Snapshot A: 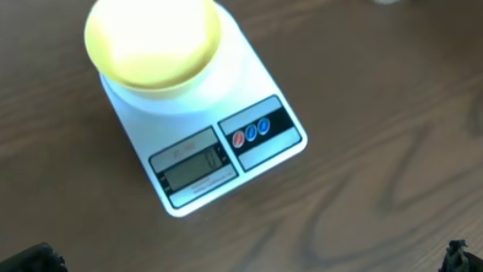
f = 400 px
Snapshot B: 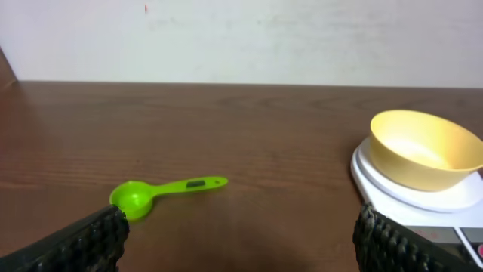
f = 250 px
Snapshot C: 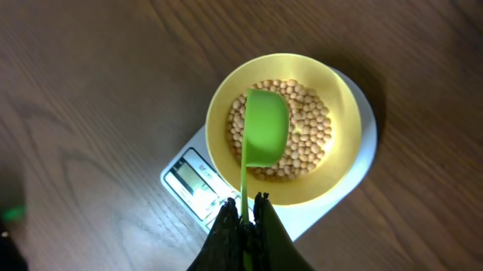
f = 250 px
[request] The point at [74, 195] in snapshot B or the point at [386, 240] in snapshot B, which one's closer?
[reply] point at [386, 240] in snapshot B
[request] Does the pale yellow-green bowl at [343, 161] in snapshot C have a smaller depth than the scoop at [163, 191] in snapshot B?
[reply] Yes.
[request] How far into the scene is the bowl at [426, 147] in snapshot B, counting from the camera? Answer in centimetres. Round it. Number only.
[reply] 33
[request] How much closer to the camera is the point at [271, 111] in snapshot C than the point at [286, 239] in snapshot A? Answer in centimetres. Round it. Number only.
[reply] 24
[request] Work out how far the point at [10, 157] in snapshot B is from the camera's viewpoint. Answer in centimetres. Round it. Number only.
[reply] 36
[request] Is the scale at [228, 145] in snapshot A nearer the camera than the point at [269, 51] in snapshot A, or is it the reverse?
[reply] scale at [228, 145] in snapshot A
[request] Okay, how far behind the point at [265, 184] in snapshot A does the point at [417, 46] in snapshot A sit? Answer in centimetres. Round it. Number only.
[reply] 7
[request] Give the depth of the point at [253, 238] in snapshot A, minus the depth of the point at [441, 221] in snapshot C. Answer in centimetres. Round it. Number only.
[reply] 12
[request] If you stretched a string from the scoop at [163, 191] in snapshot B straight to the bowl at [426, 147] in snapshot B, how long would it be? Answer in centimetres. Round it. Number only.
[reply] 35
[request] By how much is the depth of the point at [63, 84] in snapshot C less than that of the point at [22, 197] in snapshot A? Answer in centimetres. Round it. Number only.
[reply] 5
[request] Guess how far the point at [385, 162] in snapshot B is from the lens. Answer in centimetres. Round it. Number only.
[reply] 28
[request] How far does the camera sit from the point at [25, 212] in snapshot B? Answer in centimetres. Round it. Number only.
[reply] 28
